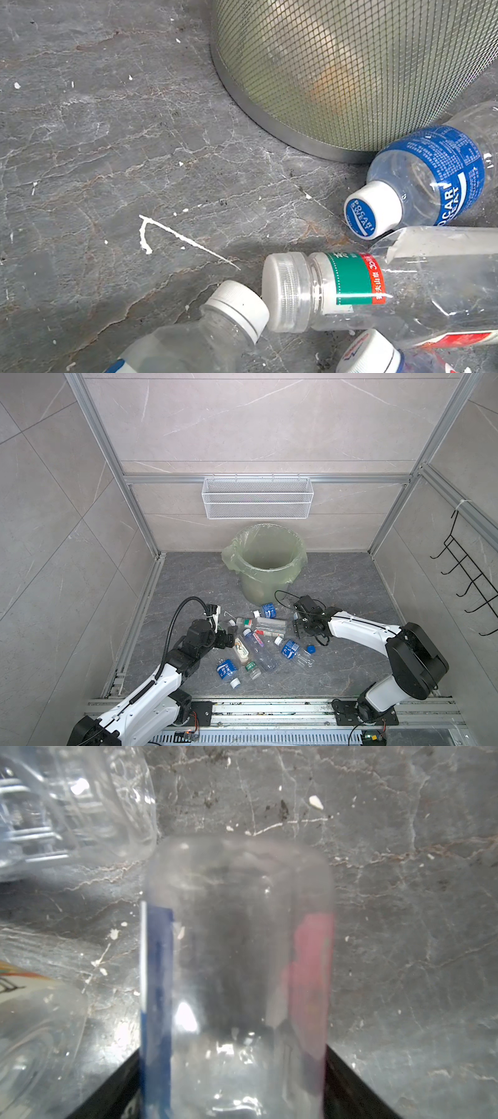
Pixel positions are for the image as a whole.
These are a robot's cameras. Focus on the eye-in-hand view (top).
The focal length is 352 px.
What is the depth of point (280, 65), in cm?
23.2
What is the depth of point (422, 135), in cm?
23.3
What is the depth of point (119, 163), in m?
0.23
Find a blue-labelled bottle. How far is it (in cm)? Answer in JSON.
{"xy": [438, 175], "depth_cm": 21.6}
